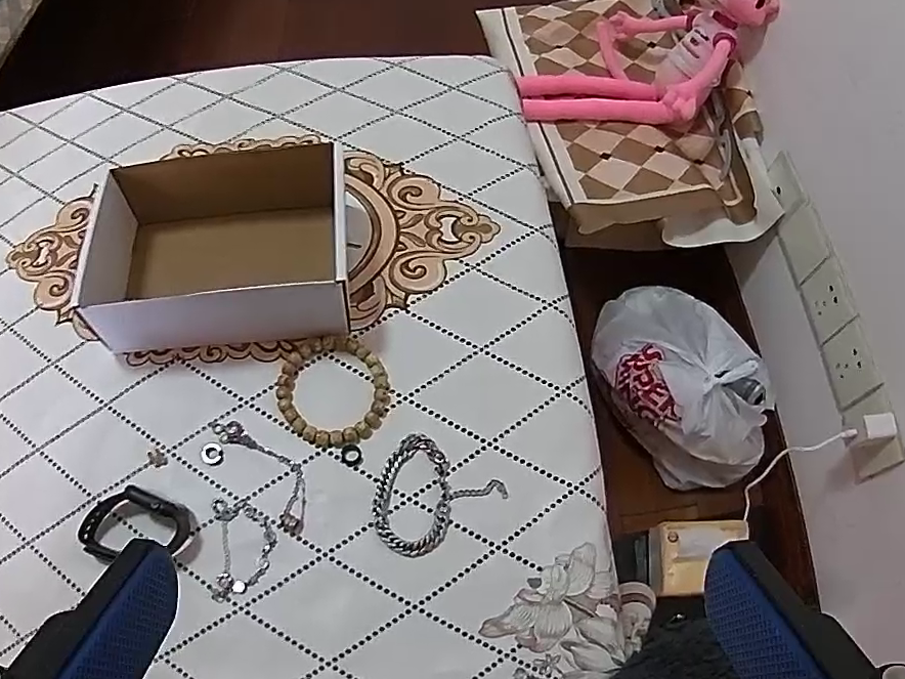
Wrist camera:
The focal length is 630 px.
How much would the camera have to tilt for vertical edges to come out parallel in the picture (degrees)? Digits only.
62
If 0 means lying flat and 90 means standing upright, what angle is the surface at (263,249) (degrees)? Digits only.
1
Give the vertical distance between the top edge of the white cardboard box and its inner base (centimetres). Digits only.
6.9
